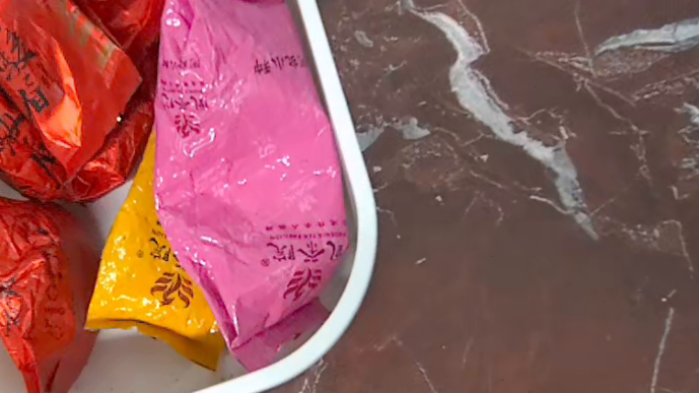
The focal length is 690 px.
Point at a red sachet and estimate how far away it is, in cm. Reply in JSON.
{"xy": [38, 256], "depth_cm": 25.7}
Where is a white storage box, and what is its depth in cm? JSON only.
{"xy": [133, 374], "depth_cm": 28.8}
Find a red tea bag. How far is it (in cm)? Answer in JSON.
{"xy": [65, 73], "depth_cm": 25.6}
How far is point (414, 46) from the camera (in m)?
0.296
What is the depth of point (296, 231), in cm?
23.5
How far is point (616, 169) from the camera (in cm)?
26.4
